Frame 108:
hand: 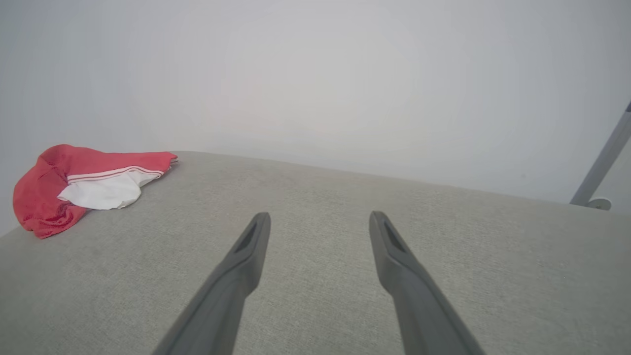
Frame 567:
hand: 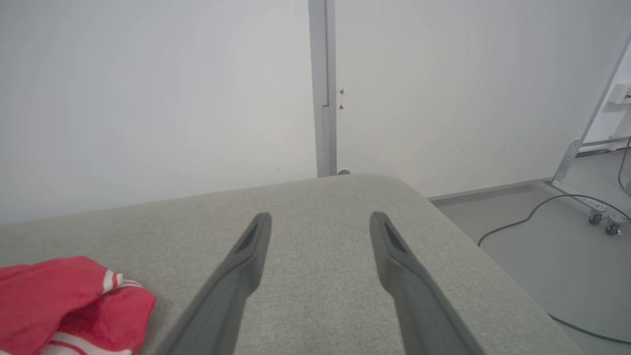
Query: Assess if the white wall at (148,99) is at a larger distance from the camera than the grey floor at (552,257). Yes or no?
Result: no
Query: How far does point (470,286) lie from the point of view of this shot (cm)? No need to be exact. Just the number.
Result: 26
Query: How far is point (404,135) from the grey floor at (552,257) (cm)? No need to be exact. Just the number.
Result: 68
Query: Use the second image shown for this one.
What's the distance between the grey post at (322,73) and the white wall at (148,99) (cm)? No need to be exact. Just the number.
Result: 37
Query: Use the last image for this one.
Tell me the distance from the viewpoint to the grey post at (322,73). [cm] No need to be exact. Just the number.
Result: 56
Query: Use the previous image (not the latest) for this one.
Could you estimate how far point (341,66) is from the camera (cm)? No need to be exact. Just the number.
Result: 49
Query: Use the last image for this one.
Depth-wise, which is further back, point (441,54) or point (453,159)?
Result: point (453,159)
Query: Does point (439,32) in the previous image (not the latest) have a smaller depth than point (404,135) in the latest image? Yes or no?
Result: yes
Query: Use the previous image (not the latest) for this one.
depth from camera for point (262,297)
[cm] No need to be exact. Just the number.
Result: 24
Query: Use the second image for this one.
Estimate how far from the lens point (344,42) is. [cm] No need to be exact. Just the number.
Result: 55
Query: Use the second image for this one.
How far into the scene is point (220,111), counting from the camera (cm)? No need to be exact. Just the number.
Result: 53
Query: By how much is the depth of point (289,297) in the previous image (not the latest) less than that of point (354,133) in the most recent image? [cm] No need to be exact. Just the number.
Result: 43
